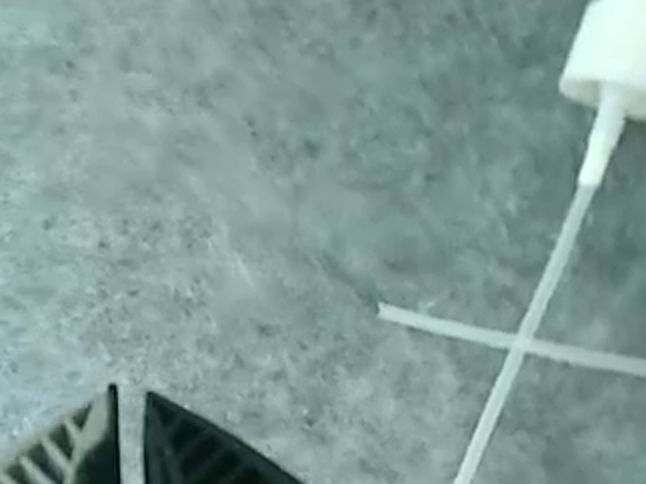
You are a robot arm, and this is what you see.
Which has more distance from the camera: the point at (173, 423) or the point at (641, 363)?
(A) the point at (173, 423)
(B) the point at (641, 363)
B
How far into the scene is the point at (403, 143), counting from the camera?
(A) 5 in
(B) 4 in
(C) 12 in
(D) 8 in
D
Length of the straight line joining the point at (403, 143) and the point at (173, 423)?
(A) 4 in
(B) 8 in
A
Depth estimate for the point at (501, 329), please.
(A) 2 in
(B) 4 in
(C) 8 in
C
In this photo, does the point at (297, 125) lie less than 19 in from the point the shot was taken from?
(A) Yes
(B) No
A
